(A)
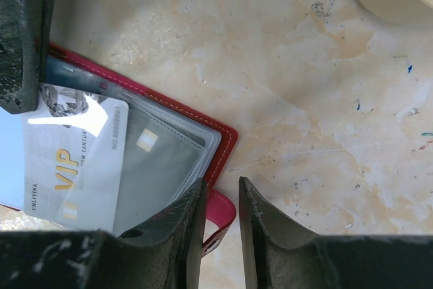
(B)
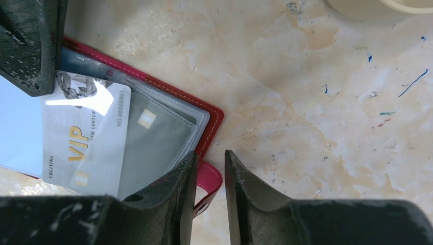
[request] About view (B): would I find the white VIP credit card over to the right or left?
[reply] Left
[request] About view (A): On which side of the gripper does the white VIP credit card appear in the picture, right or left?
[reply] Left
